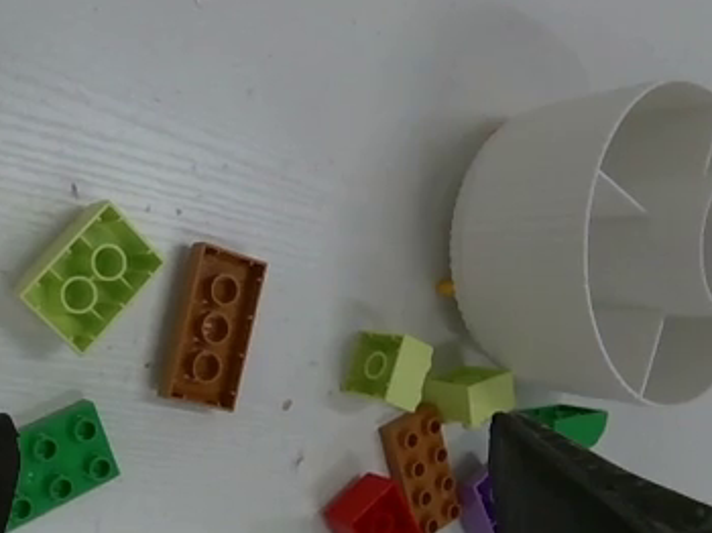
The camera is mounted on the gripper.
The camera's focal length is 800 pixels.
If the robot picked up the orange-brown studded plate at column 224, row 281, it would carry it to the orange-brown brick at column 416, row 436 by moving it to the right in the frame.
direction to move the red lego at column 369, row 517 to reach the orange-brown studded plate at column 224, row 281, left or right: left
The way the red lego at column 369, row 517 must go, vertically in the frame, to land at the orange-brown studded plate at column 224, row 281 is up.
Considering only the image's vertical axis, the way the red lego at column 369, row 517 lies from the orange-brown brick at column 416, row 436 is down.
